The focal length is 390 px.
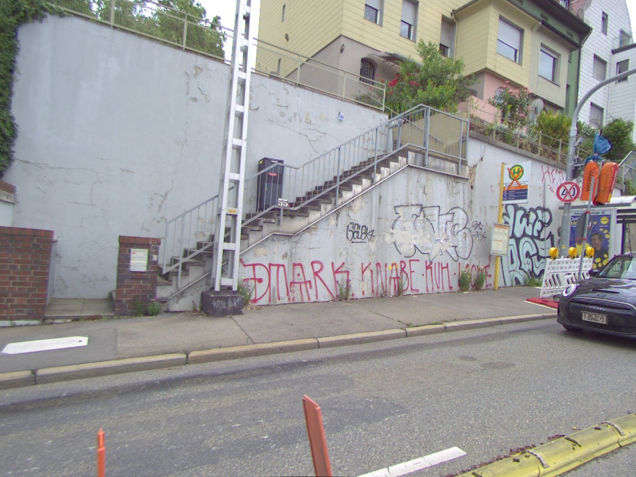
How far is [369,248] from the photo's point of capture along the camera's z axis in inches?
367

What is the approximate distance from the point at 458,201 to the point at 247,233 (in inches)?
249

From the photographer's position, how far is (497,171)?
11.3 metres

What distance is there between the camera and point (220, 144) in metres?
7.32

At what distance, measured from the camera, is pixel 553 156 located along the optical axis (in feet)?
49.6

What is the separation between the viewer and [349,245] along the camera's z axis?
29.6 ft

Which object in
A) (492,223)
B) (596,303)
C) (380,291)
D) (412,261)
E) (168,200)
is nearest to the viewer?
(596,303)

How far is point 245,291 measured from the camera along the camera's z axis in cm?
764

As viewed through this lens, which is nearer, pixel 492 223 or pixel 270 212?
pixel 270 212

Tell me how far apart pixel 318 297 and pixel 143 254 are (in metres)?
3.67

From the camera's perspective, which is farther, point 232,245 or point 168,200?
point 168,200

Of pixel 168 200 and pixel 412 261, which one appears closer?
pixel 168 200

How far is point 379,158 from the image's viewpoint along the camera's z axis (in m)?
9.84

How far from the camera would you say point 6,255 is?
5745mm

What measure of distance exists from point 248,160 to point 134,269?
13.0 feet

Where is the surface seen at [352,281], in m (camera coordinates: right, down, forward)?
(0.80, 0.94, 8.98)

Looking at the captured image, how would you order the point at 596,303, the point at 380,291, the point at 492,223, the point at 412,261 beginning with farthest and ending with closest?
1. the point at 492,223
2. the point at 412,261
3. the point at 380,291
4. the point at 596,303

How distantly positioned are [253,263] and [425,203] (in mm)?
5034

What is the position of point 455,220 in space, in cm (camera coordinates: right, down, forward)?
(380, -48, 1088)

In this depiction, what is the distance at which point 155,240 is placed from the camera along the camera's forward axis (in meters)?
6.73

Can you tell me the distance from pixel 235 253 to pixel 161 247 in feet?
4.17

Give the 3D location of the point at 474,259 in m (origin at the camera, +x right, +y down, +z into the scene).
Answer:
(4.44, 0.58, 11.21)

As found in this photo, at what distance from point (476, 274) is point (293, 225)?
580cm
